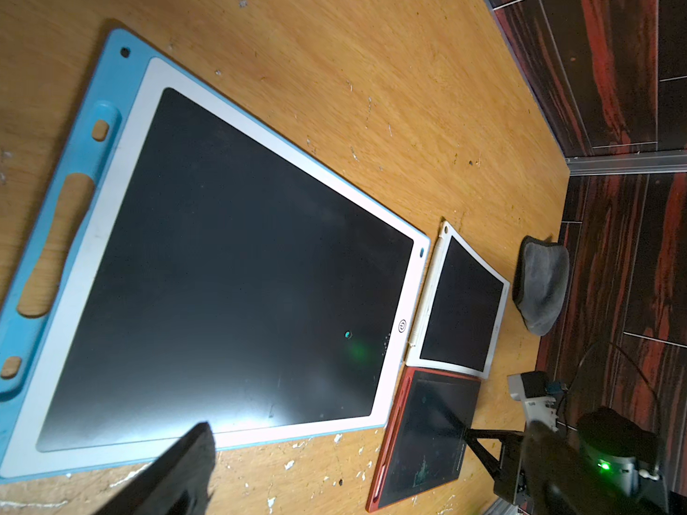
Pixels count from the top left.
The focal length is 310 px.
nearer the camera? the grey cloth located at <540, 286> or the blue-and-white tablet located at <244, 266> Looks like the blue-and-white tablet.
Depth of the spot at pixel <140, 514> from the viewer? Somewhere near 6.8 centimeters.
what depth is the spot at pixel <616, 511> at That's 5.8 centimeters.
For the log: distance between the spot at pixel <426, 326> and the blue-and-white tablet located at <244, 266>? Roughly 23.5 centimeters in a straight line.
Report the depth value at the spot at pixel <430, 136>. Maybe 33.4 centimeters.
Is the spot at pixel <502, 257> more than 30 centimeters from where the picture was taken? Yes
